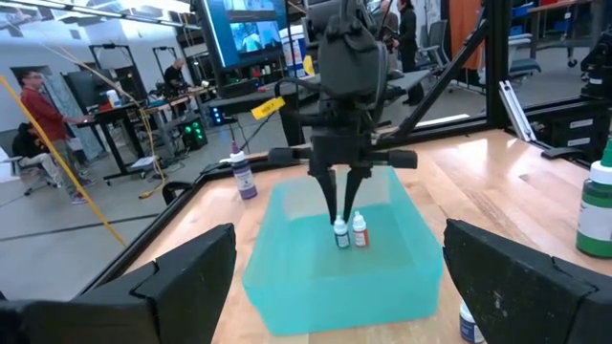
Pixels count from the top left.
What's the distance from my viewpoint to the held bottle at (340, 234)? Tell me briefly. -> 0.41 meters from the camera.
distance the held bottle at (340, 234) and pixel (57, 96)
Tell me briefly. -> Estimated: 4.51 meters.
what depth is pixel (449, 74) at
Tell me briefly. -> About 0.68 meters from the camera.
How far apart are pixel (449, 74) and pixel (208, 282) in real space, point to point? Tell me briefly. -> It comes to 0.73 meters.
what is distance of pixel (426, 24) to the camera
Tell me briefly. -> Depth: 3.84 meters.
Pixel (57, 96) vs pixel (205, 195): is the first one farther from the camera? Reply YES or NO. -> YES
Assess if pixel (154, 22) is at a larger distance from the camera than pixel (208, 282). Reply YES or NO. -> YES
